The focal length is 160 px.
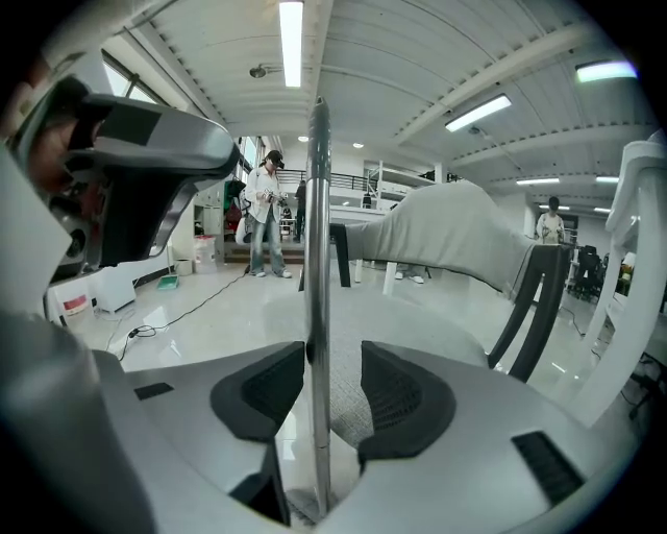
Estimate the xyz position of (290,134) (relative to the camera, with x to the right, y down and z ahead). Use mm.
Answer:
(-866, -2718, 2678)

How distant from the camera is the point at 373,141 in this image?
9.787 ft

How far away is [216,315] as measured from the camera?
3.072 feet

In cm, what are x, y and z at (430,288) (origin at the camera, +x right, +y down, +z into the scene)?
(129.1, 32.4, 182.2)

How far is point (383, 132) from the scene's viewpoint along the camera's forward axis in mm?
2821

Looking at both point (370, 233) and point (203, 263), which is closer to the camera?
point (370, 233)

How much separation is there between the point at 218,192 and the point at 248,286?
1.89m

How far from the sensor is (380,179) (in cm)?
270.1

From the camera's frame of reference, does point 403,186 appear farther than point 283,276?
Yes

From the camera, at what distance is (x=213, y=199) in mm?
2055

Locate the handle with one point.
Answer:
(319, 261)

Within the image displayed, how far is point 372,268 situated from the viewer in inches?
107.79

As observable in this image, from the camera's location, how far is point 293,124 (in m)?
2.50

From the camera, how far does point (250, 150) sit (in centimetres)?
455.5

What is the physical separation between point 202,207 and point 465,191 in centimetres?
276.2

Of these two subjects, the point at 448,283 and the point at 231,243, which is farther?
the point at 231,243

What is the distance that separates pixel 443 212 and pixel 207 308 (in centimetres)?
150.3

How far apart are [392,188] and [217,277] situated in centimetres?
374.5
